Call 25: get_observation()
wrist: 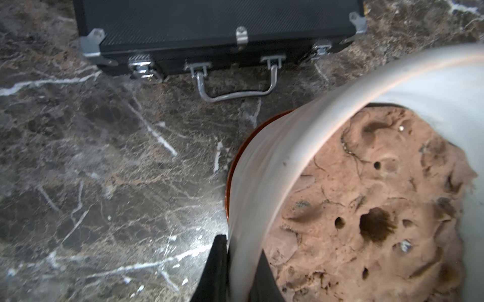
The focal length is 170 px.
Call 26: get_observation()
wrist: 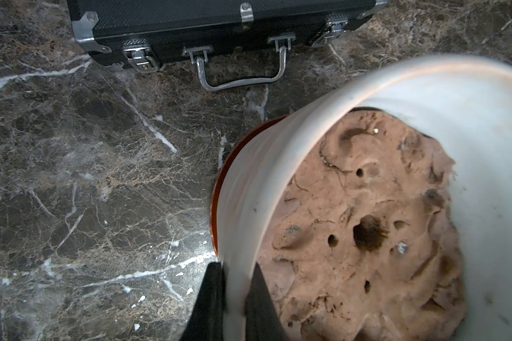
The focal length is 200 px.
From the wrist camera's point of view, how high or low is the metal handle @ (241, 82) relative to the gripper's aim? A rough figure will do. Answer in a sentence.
That's 0.06 meters up, gripper frame.
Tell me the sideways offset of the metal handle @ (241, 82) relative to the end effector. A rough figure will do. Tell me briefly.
Approximately 0.01 meters to the right.
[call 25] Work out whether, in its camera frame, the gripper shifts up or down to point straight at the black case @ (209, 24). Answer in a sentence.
Shift up.
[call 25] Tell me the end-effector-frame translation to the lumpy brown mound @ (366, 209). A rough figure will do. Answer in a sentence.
It's 0.09 meters to the right, 0.00 meters up and 0.02 meters forward.
